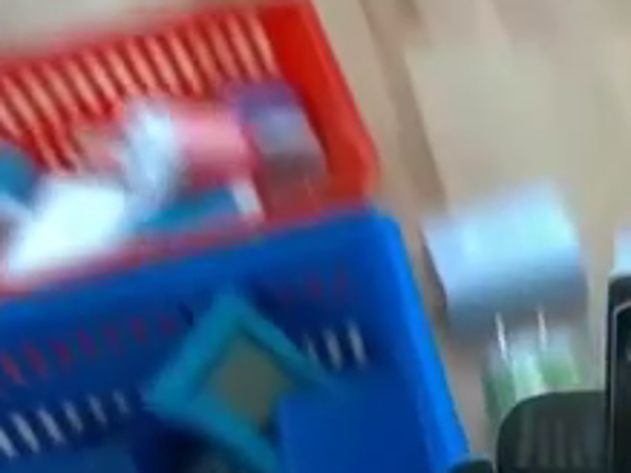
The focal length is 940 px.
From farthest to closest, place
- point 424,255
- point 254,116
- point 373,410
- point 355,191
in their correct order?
point 254,116, point 424,255, point 355,191, point 373,410

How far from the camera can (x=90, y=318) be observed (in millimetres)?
271

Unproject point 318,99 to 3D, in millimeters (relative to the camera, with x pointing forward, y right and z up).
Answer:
(333, 3, 46)

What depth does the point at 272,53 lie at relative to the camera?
35.8 cm

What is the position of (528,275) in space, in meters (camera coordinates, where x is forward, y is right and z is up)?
(0.282, 0.065, -0.012)

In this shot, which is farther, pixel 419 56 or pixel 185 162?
pixel 419 56

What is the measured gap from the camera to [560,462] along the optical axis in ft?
0.290

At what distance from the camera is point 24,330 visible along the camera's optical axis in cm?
27.0

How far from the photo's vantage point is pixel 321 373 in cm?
26.6

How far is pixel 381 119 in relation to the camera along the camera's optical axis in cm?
37.9

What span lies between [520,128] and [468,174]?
3.2 centimetres

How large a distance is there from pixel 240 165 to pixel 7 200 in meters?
0.077

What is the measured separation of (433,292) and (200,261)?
83 millimetres

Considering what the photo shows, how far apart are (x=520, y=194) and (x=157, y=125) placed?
0.123 m

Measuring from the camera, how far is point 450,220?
30.2 cm

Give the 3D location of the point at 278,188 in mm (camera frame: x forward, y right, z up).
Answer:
(320, -11, 15)

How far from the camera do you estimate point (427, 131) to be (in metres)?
0.369

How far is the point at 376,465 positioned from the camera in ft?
0.779

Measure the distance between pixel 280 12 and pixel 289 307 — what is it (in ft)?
0.398

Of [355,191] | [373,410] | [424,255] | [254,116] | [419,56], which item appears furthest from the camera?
[419,56]

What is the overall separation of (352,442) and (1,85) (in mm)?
187

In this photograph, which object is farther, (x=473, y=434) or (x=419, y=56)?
(x=419, y=56)

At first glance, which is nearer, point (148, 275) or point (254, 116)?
point (148, 275)
